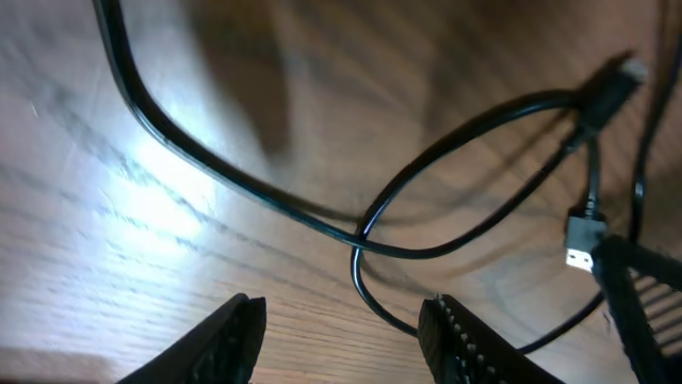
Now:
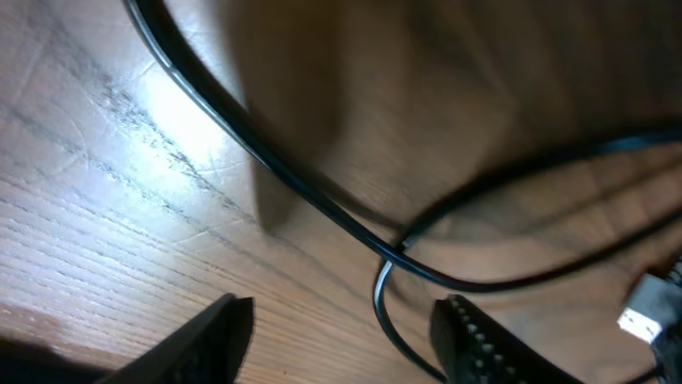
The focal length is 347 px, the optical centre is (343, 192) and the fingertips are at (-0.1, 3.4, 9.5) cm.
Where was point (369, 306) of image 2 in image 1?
[356, 293]
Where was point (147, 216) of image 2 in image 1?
[164, 251]
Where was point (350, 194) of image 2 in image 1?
[313, 203]
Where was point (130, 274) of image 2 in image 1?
[159, 304]
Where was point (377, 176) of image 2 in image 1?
[329, 185]
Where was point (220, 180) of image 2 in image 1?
[214, 212]
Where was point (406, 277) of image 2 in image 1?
[377, 260]
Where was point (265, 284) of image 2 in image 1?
[268, 290]
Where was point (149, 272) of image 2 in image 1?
[174, 299]
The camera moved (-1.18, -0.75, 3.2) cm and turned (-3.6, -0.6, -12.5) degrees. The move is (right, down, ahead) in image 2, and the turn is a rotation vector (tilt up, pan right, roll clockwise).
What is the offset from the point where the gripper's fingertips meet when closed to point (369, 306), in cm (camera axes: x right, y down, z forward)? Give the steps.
Same point in image 1: (356, 293)
Lens distortion: small
Corrected for the turn = (356, 293) rotated by (3.6, 0.6, 12.5) degrees = (340, 271)
Disparity in y = 271 − 306 = -35 px
Pixels from centre = 271 − 192 = 79 px
Depth = (focal length × move down − pixels from centre × move ahead) / disparity = (347 × (-0.75) − 79 × 3.2) / (-35) = (-260.25 − 252.8) / (-35) = -513.05 / (-35) = 14.7 cm
Right of the camera = (x − centre x) × depth / focal length = (369 − 343) × 14.7 / 347 = 1.1 cm
Down from the camera = (y − centre y) × depth / focal length = (306 − 192) × 14.7 / 347 = 4.8 cm
From the fingertips = (right, down, depth) − fingertips = (1.1, 4.8, 14.7) − (-0.1, 3.4, 9.5) = (1.2, 1.4, 5.2) cm
Between the fingers? no
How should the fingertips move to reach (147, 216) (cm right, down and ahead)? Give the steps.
Same point in image 1: (164, 251)
Lens distortion: small
Corrected for the turn = (164, 251) rotated by (3.6, 0.6, 12.5) degrees = (163, 190)
Disparity in y = 190 − 216 = -26 px
Pixels from centre = 190 − 192 = -2 px
Depth = (focal length × move down − pixels from centre × move ahead) / disparity = (347 × (-0.75) − (-2) × 3.2) / (-26) = (-260.25 − (-6.4)) / (-26) = -253.85 / (-26) = 9.8 cm
Right of the camera = (x − centre x) × depth / focal length = (147 − 343) × 9.8 / 347 = -5.5 cm
Down from the camera = (y − centre y) × depth / focal length = (216 − 192) × 9.8 / 347 = 0.7 cm
From the fingertips = (right, down, depth) − fingertips = (-5.5, 0.7, 9.8) − (-0.1, 3.4, 9.5) = (-5.4, -2.7, 0.3) cm
Between the fingers? no
